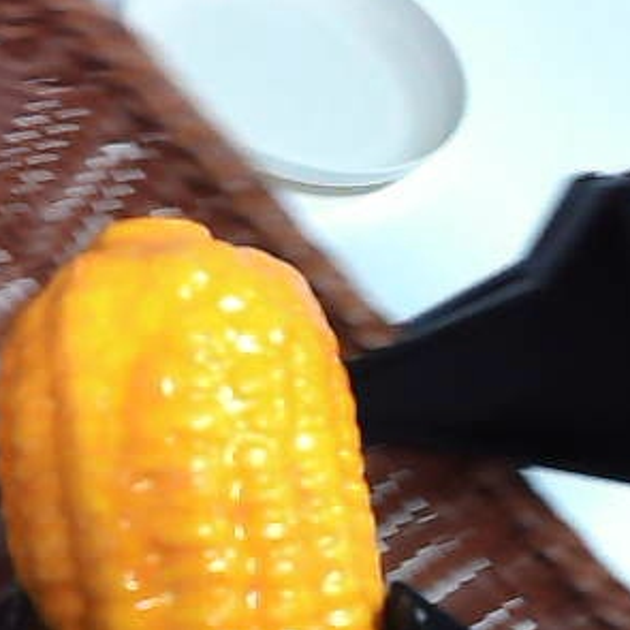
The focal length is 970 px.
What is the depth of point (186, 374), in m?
0.112
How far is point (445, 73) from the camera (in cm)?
57.9
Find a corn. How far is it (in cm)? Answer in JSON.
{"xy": [191, 526], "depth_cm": 11.1}
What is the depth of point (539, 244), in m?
0.214
